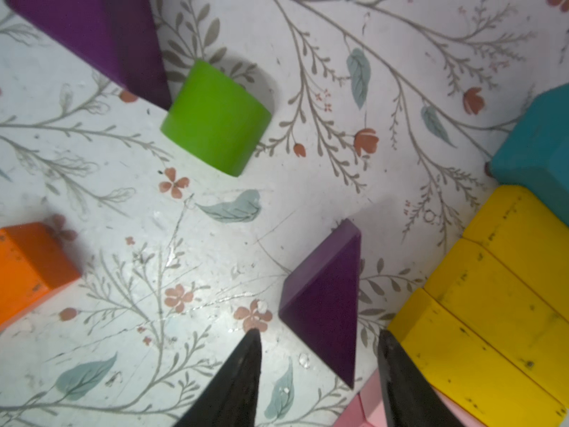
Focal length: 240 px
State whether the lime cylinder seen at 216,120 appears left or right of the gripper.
Left for the lime cylinder seen at 216,120.

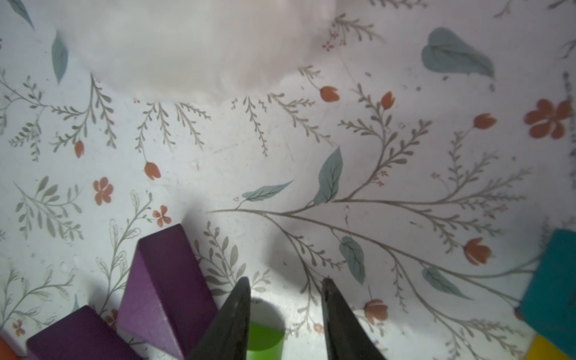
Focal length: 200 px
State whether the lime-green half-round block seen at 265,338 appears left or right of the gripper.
Left for the lime-green half-round block seen at 265,338.

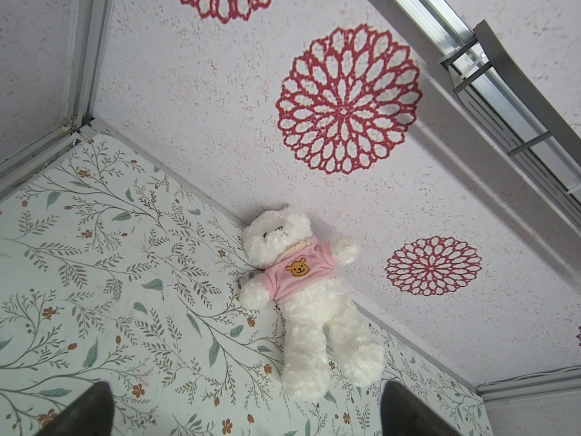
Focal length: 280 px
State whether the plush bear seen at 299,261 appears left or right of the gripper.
Right for the plush bear seen at 299,261.

